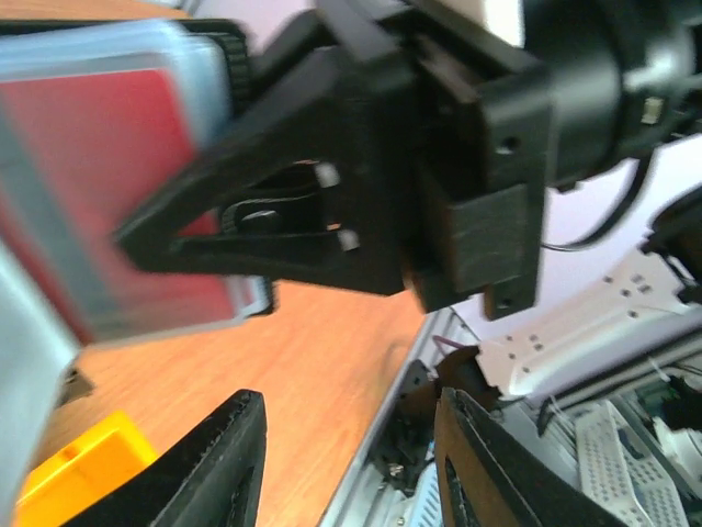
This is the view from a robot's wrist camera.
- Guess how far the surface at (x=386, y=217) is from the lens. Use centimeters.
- 10.6 centimeters
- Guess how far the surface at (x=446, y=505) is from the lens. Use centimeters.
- 8.6 centimeters
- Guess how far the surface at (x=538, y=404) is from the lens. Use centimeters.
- 80.4 centimeters
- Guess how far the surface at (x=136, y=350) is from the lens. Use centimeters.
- 36.6 centimeters
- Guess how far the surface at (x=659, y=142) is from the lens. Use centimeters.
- 11.2 centimeters
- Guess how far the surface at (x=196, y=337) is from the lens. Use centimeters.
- 41.4 centimeters
